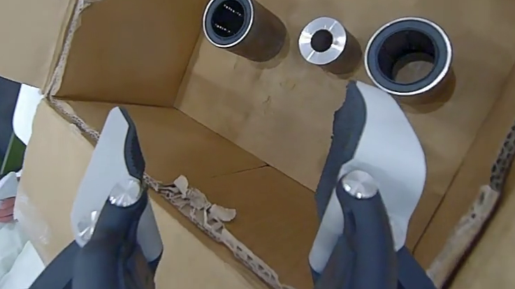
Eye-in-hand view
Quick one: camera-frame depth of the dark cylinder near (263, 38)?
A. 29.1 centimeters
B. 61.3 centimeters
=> A.
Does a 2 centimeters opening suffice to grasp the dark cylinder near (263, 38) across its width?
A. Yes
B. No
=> B.
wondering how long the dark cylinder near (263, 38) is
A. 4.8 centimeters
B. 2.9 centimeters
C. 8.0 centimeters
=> C.
